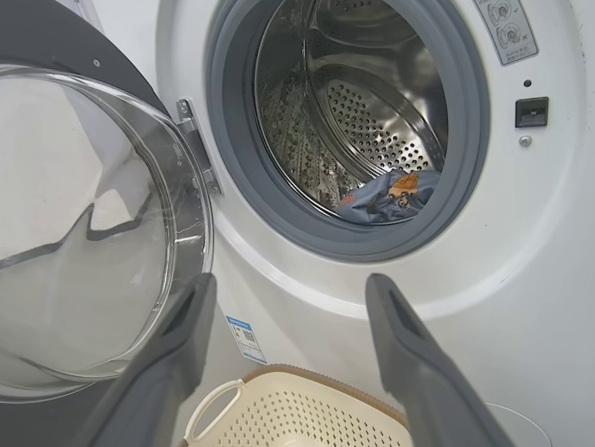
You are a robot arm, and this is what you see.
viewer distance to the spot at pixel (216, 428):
499 mm.
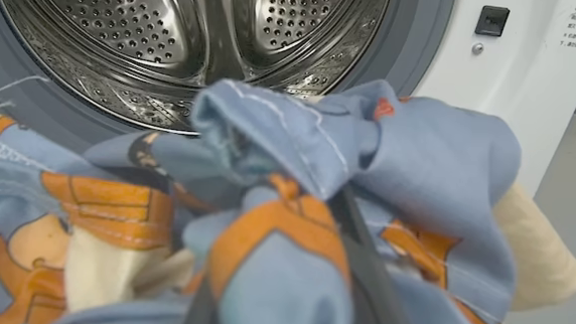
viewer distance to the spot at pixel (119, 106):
394 mm.
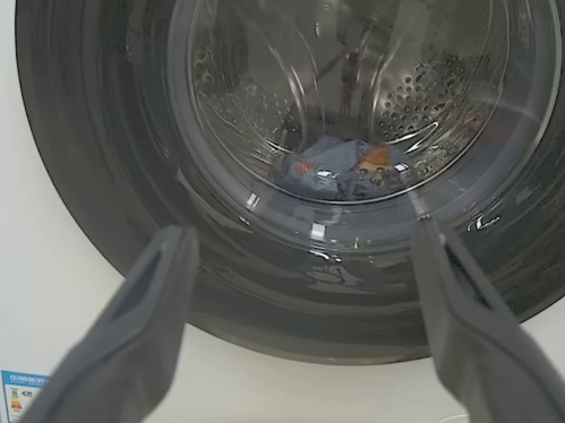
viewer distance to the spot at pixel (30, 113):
382 mm.
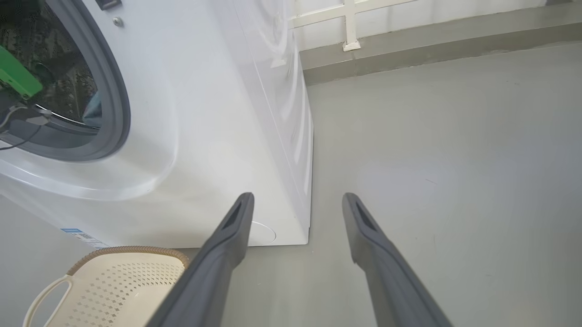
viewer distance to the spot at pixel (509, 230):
366 mm.
